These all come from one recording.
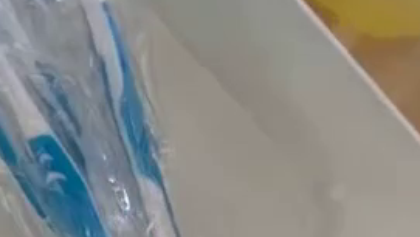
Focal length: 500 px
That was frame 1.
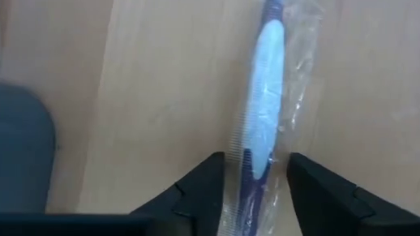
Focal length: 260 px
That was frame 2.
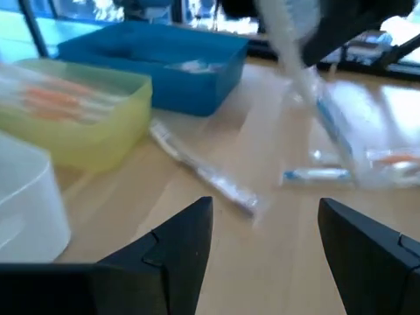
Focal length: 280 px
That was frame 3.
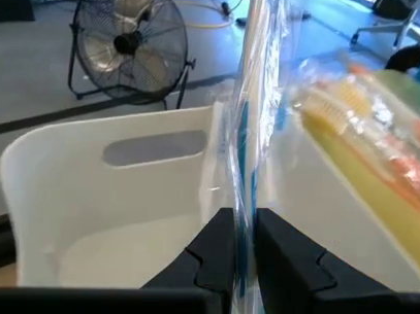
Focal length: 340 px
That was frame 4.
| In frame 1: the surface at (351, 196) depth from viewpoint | 225 millimeters |
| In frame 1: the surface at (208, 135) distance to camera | 211 millimeters |
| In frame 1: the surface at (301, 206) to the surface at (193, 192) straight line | 48 millimeters |
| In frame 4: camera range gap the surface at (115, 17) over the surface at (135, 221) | 1253 millimeters |
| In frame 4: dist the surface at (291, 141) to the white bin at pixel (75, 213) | 120 millimeters |
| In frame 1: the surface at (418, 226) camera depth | 174 millimeters |
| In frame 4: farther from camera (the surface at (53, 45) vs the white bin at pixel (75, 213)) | The surface at (53, 45) |
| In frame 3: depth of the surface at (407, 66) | 531 millimeters |
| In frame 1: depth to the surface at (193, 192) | 207 millimeters |
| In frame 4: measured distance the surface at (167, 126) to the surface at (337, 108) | 103 millimeters |
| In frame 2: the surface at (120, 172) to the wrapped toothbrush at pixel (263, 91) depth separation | 21 millimeters |
